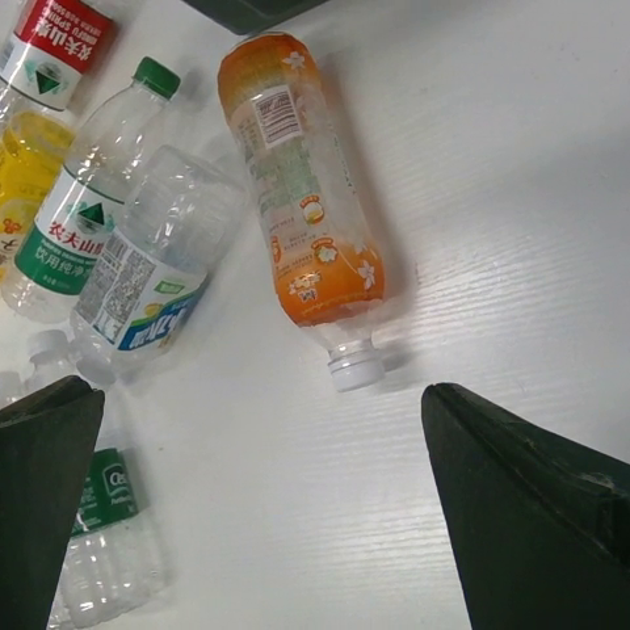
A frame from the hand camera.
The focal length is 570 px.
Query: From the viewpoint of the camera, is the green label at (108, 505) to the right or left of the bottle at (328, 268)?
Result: left
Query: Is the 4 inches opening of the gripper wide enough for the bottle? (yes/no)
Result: yes
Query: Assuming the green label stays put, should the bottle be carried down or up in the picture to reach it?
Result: down
